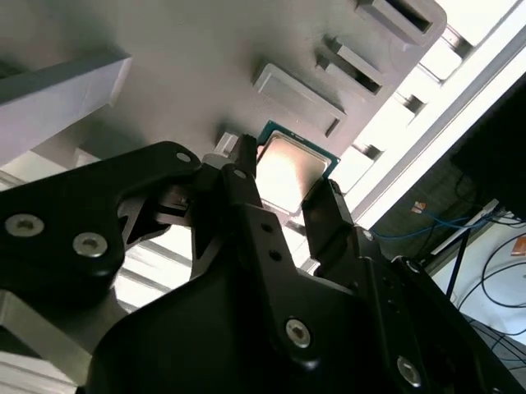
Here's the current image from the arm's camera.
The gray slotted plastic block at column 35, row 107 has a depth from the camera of 11.8 cm.
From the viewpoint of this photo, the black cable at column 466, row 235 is 109.5 cm away.
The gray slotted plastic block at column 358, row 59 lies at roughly 16.5 cm from the camera.
